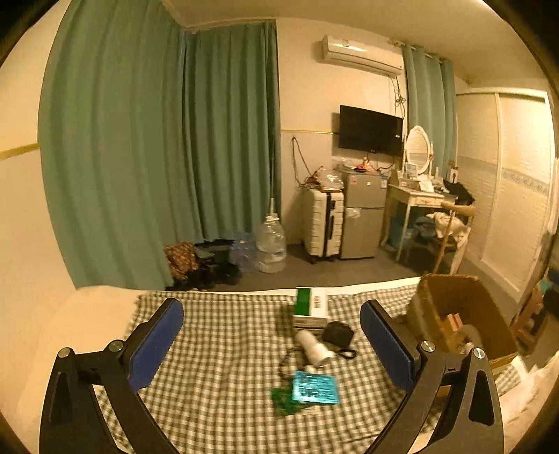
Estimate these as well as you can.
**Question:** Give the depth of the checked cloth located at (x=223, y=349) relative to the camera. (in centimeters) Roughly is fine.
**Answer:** 45

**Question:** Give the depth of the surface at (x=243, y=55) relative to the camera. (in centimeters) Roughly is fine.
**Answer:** 150

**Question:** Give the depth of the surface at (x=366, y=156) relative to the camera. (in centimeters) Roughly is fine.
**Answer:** 187

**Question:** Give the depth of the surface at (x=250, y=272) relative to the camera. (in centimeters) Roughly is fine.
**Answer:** 179

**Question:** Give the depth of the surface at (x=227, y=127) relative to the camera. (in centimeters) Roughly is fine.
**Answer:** 182

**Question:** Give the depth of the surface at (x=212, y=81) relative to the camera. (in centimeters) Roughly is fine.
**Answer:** 159

